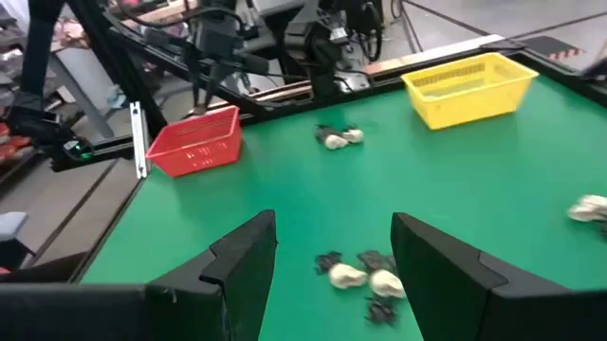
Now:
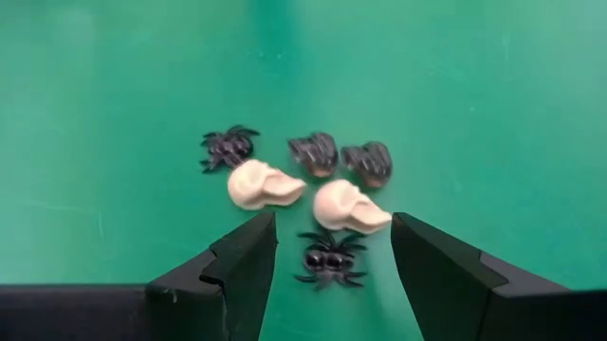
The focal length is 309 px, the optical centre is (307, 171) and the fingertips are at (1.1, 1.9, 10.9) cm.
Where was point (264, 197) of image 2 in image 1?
[347, 280]
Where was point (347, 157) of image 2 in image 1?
[386, 260]
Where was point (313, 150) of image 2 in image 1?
[369, 257]
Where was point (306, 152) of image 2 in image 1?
[366, 258]
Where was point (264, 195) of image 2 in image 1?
[347, 278]
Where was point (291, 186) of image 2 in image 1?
[359, 273]
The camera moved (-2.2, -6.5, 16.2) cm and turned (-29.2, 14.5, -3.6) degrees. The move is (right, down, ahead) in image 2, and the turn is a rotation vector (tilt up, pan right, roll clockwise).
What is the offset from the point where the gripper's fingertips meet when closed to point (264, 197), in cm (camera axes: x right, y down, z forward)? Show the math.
Match in image 1: (347, 280)
Lens distortion: small
With the camera's turn undone = (347, 280) rotated by (29.2, -14.5, 3.6) degrees = (265, 117)
Parallax in y = 117 − 197 = -80 px
Pixels from centre = 117 − 171 = -54 px
Depth = (focal length × move down − pixels from centre × move ahead) / parallax = (309 × (-6.5) − (-54) × 16.2) / (-80) = (-2008.5 − (-874.8)) / (-80) = -1133.7 / (-80) = 14.2 cm
Right of the camera = (x − centre x) × depth / focal length = (264 − 307) × 14.2 / 309 = -2.0 cm
Down from the camera = (y − centre y) × depth / focal length = (197 − 171) × 14.2 / 309 = 1.2 cm
Offset = (right, down, depth) − fingertips = (-2.0, 1.2, 14.2) − (1.1, 1.9, 10.9) = (-3.1, -0.7, 3.3) cm
Between the fingers? no
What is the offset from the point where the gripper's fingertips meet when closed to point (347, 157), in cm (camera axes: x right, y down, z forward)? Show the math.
Match in image 1: (386, 260)
Lens distortion: small
With the camera's turn undone = (386, 260) rotated by (29.2, -14.5, 3.6) degrees = (303, 100)
Parallax in y = 100 − 157 = -57 px
Pixels from centre = 100 − 171 = -71 px
Depth = (focal length × move down − pixels from centre × move ahead) / parallax = (309 × (-6.5) − (-71) × 16.2) / (-57) = (-2008.5 − (-1150.2)) / (-57) = -858.3 / (-57) = 15.1 cm
Right of the camera = (x − centre x) × depth / focal length = (347 − 307) × 15.1 / 309 = 2.0 cm
Down from the camera = (y − centre y) × depth / focal length = (157 − 171) × 15.1 / 309 = -0.7 cm
Offset = (right, down, depth) − fingertips = (2.0, -0.7, 15.1) − (1.1, 1.9, 10.9) = (0.9, -2.6, 4.2) cm
Between the fingers? no
